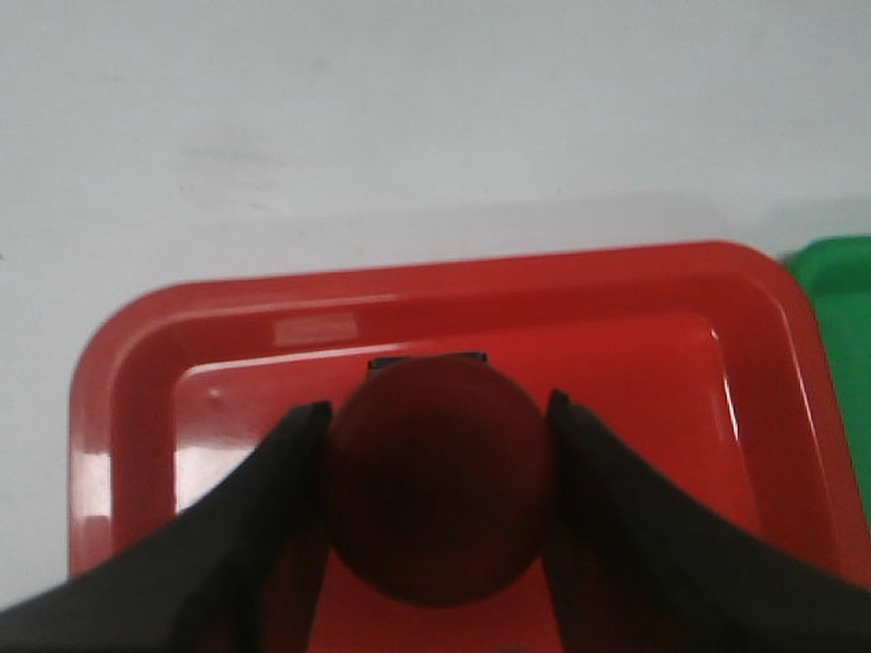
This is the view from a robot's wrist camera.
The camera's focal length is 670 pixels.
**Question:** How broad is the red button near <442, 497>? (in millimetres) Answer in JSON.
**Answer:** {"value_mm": 36}

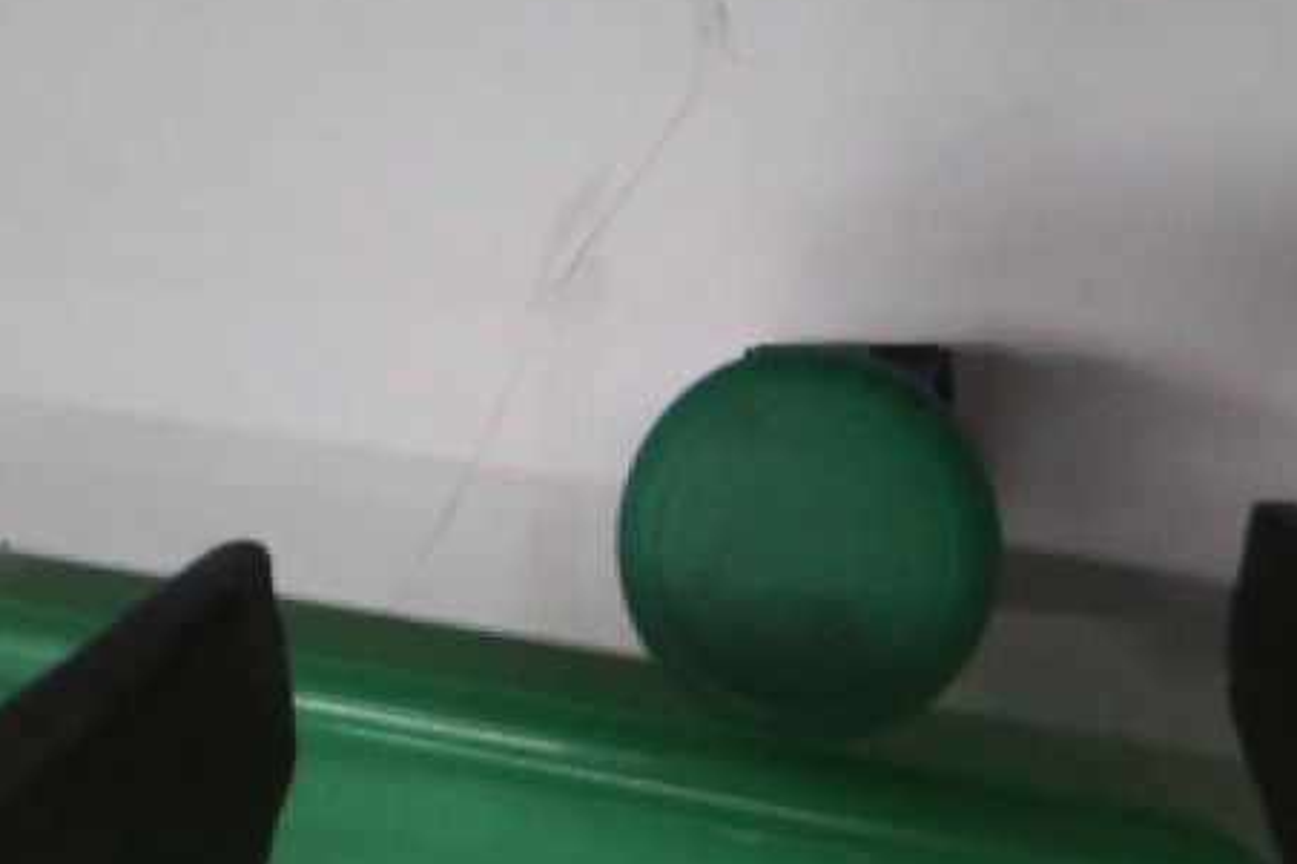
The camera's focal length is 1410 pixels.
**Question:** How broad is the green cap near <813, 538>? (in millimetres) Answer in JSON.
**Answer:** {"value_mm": 39}

